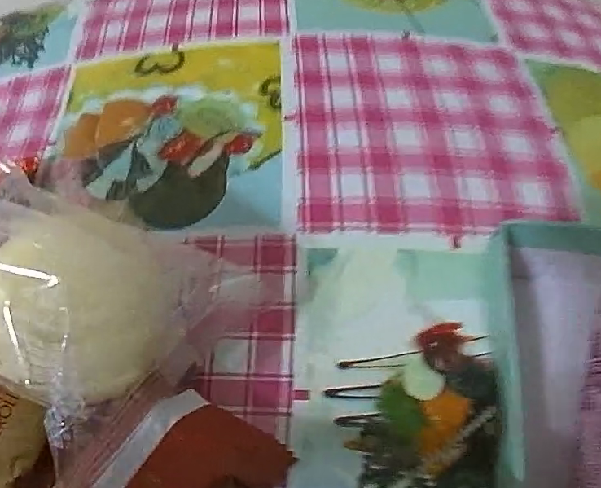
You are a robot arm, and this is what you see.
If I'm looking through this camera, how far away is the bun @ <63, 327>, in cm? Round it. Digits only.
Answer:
11
